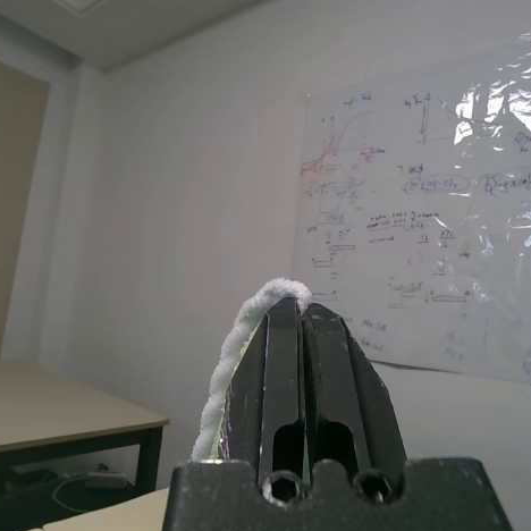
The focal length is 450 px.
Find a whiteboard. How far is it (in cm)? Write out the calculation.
Position in the image: (460, 203)
Edges: (457, 60), (457, 371)
Apparent size = 371 − 60 = 311 px
Actual size ≈ 75.4 cm
Distance = focal length × actual size / apparent size = 450 × 75.4 / 311 = 109.1 cm
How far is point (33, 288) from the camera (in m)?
2.130
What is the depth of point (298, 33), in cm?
142.1
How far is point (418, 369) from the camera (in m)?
1.073
